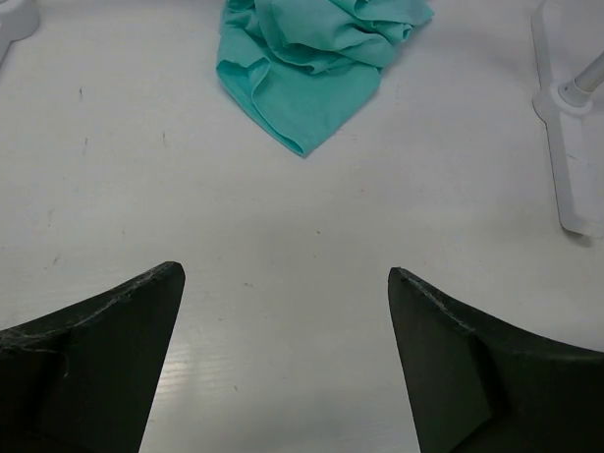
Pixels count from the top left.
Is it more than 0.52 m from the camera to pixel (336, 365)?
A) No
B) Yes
A
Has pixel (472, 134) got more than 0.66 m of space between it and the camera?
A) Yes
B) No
B
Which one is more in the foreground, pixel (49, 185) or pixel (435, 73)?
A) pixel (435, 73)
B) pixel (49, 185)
B
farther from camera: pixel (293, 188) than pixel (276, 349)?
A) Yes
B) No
A
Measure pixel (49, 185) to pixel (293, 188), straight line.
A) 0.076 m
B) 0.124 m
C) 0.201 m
C
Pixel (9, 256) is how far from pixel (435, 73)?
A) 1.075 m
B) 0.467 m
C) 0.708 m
B
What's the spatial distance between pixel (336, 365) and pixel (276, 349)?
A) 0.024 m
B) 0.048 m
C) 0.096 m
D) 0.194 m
B
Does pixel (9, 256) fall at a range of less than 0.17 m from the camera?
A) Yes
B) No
B
